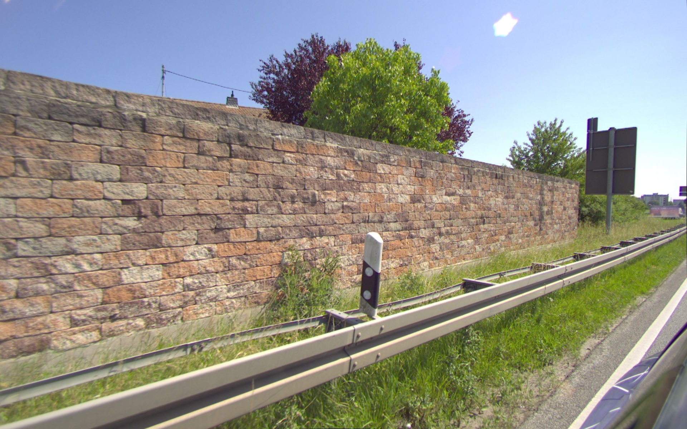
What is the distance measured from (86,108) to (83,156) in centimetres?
40

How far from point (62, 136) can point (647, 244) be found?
1245 centimetres

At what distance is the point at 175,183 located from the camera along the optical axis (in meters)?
3.54

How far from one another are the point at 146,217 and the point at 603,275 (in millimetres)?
7883

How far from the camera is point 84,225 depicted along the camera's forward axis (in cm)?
304

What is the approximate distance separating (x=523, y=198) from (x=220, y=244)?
8.65 metres

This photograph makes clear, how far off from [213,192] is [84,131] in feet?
4.03

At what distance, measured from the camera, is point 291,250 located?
451 centimetres

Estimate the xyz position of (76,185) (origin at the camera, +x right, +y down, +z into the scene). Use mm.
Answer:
(-2203, -206, 2975)

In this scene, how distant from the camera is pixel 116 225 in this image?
10.5 ft

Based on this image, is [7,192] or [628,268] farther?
[628,268]

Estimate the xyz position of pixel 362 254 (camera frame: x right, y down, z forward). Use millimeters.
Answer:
(361, 654, 5456)

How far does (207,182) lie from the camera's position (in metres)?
3.75

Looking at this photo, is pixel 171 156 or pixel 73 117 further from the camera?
pixel 171 156

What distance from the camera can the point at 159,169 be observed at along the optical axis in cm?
342

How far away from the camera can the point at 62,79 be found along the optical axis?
2851 millimetres

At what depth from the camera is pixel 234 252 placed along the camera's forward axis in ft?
13.1

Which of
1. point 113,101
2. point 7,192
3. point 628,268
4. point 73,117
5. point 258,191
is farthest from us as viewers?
point 628,268

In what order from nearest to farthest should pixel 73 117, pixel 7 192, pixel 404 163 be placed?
pixel 7 192
pixel 73 117
pixel 404 163

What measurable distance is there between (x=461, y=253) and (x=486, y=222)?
1267 mm

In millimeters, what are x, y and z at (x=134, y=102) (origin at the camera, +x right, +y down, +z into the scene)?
(-1870, -953, 3245)

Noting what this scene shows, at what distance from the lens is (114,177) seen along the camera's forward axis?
3.16 m

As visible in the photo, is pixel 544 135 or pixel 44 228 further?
pixel 544 135
